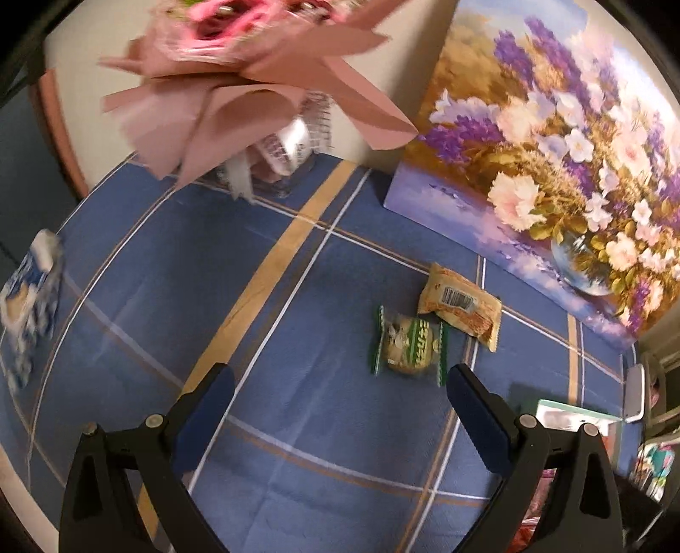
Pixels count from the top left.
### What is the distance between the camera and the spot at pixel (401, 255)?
Approximately 0.296 m.

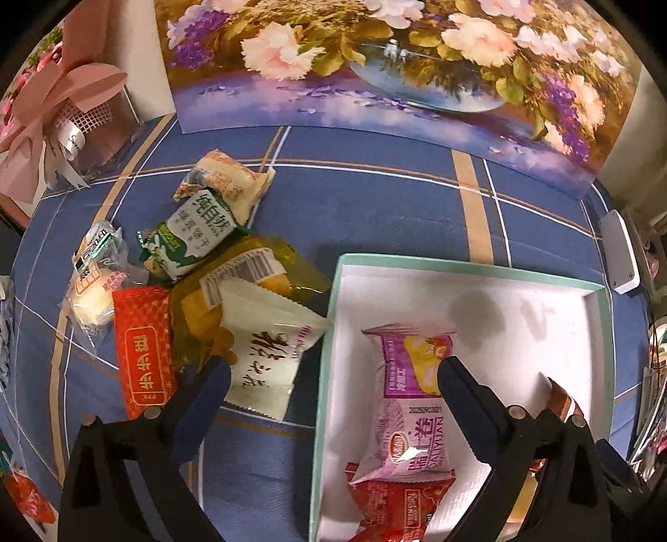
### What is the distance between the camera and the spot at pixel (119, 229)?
Approximately 0.192 m.

